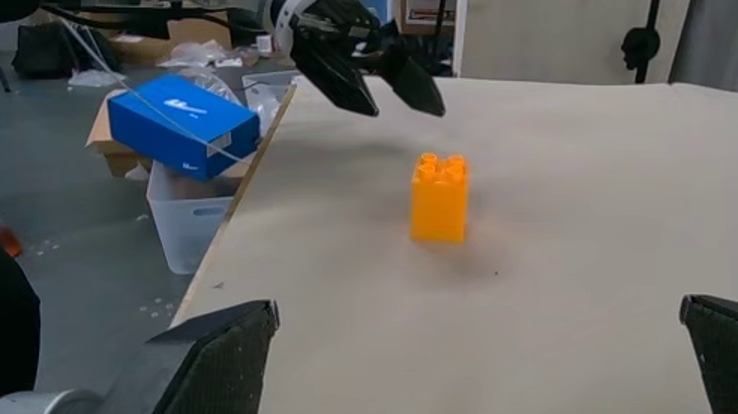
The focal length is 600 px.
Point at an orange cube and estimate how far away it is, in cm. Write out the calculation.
Position in the image: (440, 182)
Edge pixels: (437, 240), (442, 160)
Size in pixels = sqrt((442 - 437)**2 + (240 - 160)**2) = 80 px
True size ~ 4.5 cm
Distance from the camera = focal length * true size / size in pixels = 600 * 4.5 / 80 = 33.8 cm
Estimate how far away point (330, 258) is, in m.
0.322
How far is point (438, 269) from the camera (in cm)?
32.2
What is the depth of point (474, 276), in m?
0.320
